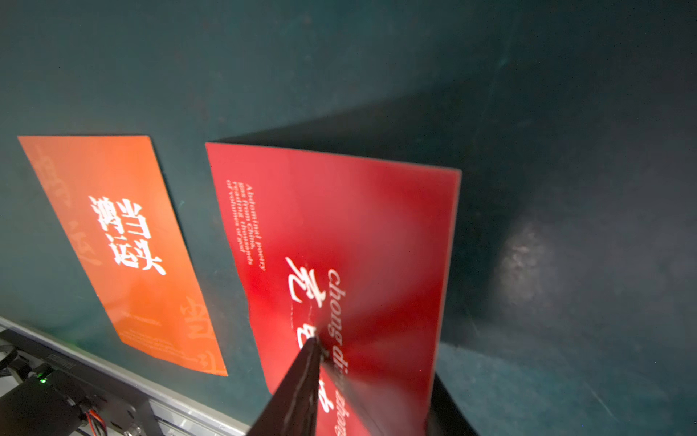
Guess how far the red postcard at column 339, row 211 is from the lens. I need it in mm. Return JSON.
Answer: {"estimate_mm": 70}
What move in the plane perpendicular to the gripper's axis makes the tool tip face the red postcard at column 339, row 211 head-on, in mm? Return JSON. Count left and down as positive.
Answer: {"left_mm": 4, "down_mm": -57}
